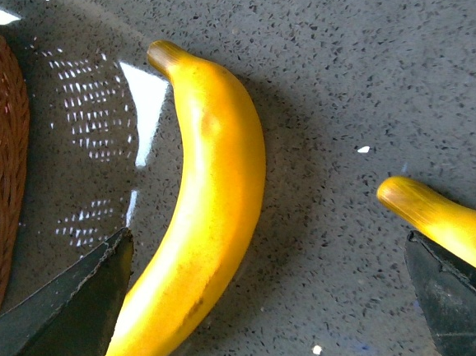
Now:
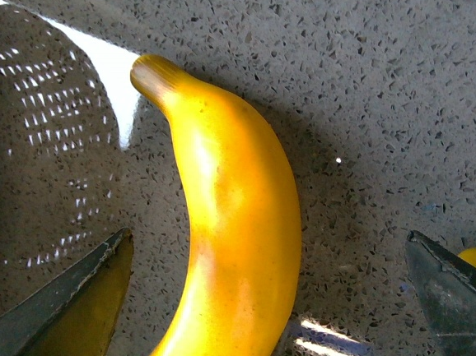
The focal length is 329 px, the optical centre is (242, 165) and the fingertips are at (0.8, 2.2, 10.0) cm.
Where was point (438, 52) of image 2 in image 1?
[367, 35]
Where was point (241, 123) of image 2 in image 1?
[220, 80]
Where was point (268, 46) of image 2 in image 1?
[248, 35]
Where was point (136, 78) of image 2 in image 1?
[150, 55]
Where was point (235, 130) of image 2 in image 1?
[215, 84]
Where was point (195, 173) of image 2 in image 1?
[188, 116]
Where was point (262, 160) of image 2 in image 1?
[233, 103]
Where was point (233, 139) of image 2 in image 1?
[214, 89]
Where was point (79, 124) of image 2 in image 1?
[105, 109]
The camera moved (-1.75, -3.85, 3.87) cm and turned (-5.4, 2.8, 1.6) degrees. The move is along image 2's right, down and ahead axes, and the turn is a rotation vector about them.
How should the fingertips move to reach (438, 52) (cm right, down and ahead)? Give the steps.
Same point in image 1: (367, 35)
Lens distortion: small
Without the rotation = (367, 35) rotated by (5.4, -2.8, -1.6) degrees = (350, -3)
Parallax in x = 350 - 438 = -88 px
Pixels from centre = 350 - 242 = 108 px
Depth = (focal length * move right - pixels from centre * move ahead) / parallax = (329 * (-1.75) - 108 * 3.87) / (-88) = (-575.75 - 417.96) / (-88) = -993.71 / (-88) = 11.3 cm
Right of the camera = (x - centre x) * depth / focal length = (438 - 242) * 11.3 / 329 = 6.7 cm
Down from the camera = (y - centre y) * depth / focal length = (52 - 165) * 11.3 / 329 = -3.9 cm
From the fingertips = (right, down, depth) - fingertips = (6.7, -3.9, 11.3) - (0.8, 2.2, 10.0) = (5.9, -6.1, 1.3) cm
Would closing now pinch that exact spot? no
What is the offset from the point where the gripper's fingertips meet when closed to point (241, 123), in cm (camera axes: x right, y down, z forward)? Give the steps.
Same point in image 1: (220, 80)
Lens distortion: small
Without the rotation = (220, 80) rotated by (5.4, -2.8, -1.6) degrees = (200, 46)
Parallax in y = 46 - 123 = -77 px
Pixels from centre = 46 - 165 = -119 px
Depth = (focal length * move down - pixels from centre * move ahead) / parallax = (329 * (-3.85) - (-119) * 3.87) / (-77) = (-1266.65 - (-460.53)) / (-77) = -806.12 / (-77) = 10.5 cm
Right of the camera = (x - centre x) * depth / focal length = (241 - 242) * 10.5 / 329 = 0.0 cm
Down from the camera = (y - centre y) * depth / focal length = (123 - 165) * 10.5 / 329 = -1.3 cm
From the fingertips = (right, down, depth) - fingertips = (0.0, -1.3, 10.5) - (0.8, 2.2, 10.0) = (-0.8, -3.5, 0.5) cm
Would closing now pinch that exact spot? no
